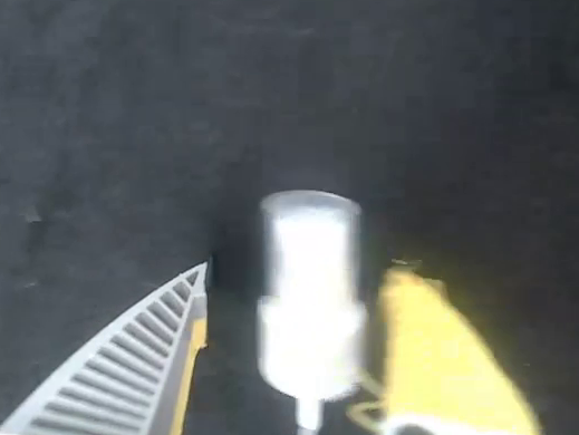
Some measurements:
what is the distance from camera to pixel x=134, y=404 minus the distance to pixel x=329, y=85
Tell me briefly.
Roughly -2.9 centimeters.

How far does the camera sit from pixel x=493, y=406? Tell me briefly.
Roughly 8.6 centimeters from the viewpoint.

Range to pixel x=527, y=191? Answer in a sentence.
That's 12.9 centimeters.

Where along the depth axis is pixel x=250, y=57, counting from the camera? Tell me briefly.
11.2 centimeters from the camera.

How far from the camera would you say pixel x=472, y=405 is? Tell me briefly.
Around 8.6 centimeters.

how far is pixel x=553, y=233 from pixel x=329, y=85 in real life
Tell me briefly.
7.1 centimeters

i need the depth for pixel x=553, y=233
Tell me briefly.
Somewhere near 13.5 centimeters.

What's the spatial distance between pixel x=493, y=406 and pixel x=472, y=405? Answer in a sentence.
It's about 0.3 centimeters.

